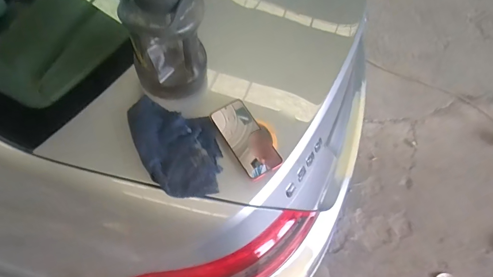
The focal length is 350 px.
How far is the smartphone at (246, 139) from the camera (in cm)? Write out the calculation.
Edges: (226, 104), (270, 170)
Actual size across the line of sight ≈ 15.3 cm
Size in the image = sqrt((270 - 226)^2 + (170 - 104)^2) = 79 px
Depth = focal length * actual size / size in the image = 350 * 15.3 / 79 = 67.8 cm
